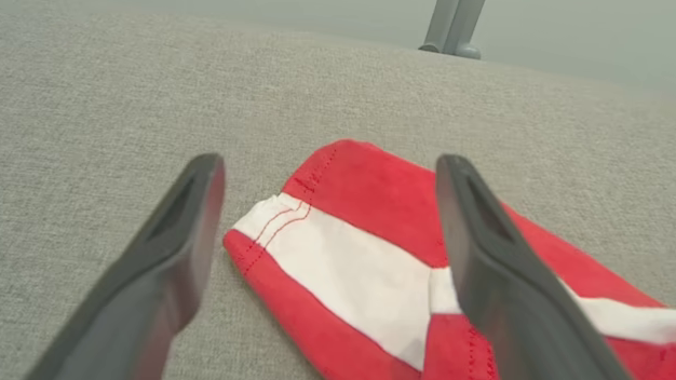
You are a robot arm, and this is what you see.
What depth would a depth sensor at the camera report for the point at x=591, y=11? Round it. approx. 0.75 meters
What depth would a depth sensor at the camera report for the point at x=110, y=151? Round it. approx. 0.25 meters
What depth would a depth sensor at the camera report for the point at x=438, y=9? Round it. approx. 0.73 meters
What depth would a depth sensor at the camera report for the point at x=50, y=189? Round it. approx. 0.22 meters
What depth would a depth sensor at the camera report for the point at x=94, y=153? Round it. approx. 0.24 meters
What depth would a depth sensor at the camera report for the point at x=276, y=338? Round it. approx. 0.19 meters
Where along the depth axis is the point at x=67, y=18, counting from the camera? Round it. approx. 0.35 meters
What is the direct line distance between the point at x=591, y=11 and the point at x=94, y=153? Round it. approx. 0.74 meters
